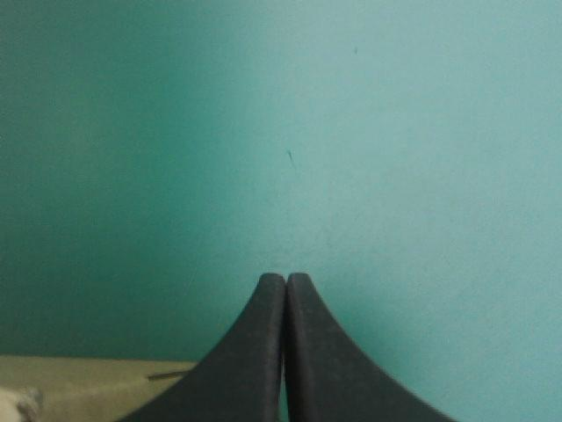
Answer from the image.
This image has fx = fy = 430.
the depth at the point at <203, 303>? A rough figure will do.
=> The point at <203, 303> is at a depth of 27 centimeters.
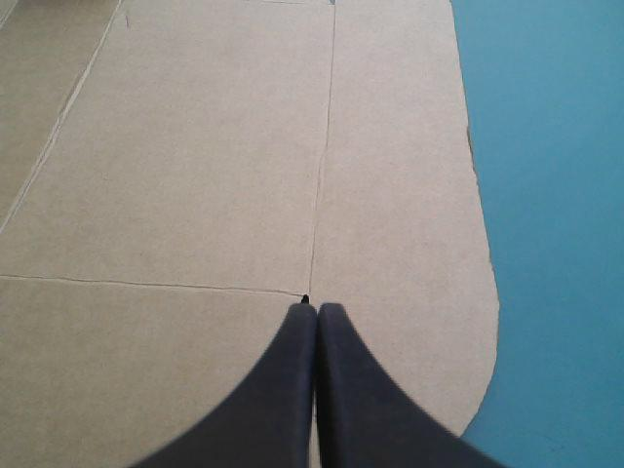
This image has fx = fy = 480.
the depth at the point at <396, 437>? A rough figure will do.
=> The point at <396, 437> is at a depth of 7 centimeters.
